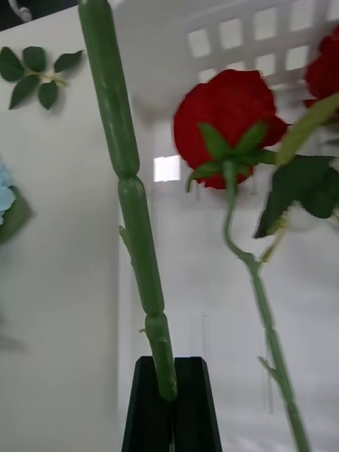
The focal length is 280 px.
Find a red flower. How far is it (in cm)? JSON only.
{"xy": [231, 102], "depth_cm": 19.1}
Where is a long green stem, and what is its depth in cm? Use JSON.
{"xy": [280, 374], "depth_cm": 21.6}
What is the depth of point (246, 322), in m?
0.23
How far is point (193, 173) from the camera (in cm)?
22.6
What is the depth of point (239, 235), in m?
0.25
